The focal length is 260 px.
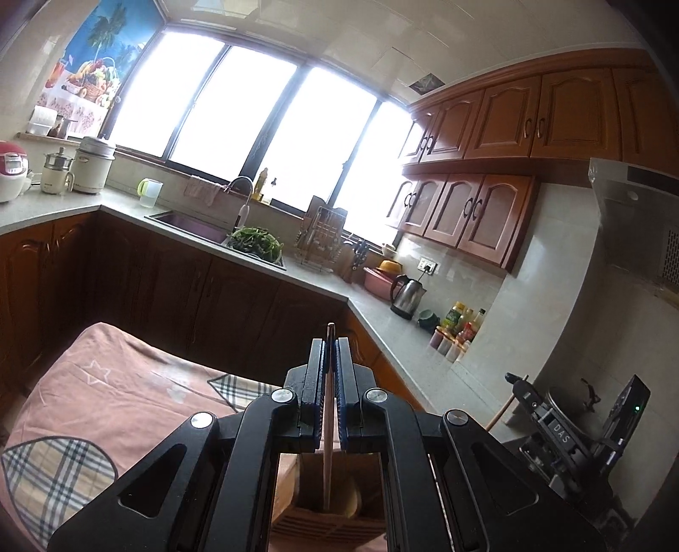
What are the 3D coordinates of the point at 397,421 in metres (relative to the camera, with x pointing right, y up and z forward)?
(0.020, -0.040, 0.064)

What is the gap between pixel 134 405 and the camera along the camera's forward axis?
0.298 metres

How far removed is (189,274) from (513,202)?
149.8 cm

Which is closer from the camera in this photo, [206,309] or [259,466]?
[259,466]

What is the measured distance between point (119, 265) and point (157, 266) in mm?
245

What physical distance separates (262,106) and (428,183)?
133.0cm

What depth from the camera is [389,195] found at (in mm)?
1941

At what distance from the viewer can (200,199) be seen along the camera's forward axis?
1521 mm

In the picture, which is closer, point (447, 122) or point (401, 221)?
point (447, 122)

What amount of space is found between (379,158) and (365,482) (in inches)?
84.06

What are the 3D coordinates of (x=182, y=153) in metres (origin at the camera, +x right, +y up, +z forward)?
(-1.079, 0.940, 1.585)

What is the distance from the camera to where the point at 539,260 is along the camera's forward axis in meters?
0.735

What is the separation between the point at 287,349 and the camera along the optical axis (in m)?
1.385

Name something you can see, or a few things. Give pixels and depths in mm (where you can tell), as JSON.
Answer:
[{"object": "kettle", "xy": [409, 295], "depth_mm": 1479}, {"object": "dish rack", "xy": [321, 237], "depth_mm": 1628}, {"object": "sink", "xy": [191, 223], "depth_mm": 1393}, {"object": "wooden chopstick", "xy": [327, 446]}, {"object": "wooden utensil holder", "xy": [326, 510]}, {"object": "pink cloth", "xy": [127, 390], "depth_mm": 313}]

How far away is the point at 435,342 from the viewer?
45.05 inches

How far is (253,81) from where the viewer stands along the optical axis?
1533 millimetres

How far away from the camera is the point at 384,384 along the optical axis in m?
0.863

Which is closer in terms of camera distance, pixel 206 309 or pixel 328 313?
pixel 206 309
